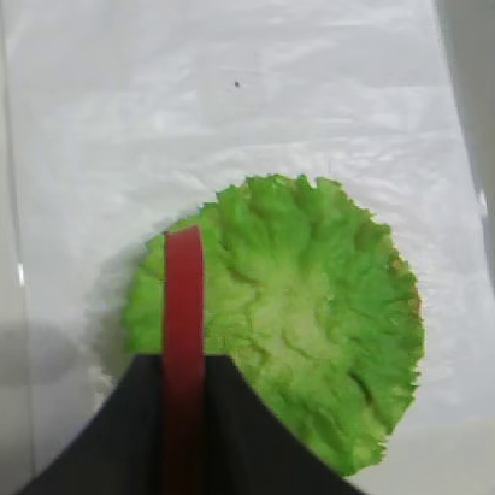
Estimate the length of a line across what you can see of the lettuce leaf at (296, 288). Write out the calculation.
True span: about 10.7 cm
Edges: (206, 205), (412, 397)
Apparent span = sqrt((412 - 206)^2 + (397 - 205)^2) = 282 px
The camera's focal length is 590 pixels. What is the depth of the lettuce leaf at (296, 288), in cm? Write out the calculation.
Distance from the camera = focal length * true span / apparent span = 590 * 10.7 / 282 = 22.4 cm
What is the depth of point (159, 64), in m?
0.25
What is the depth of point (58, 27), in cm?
24.1
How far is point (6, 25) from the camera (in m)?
0.24
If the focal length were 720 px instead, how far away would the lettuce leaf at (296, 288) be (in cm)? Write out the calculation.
Distance from the camera = focal length * true span / apparent span = 720 * 10.7 / 282 = 27.3 cm
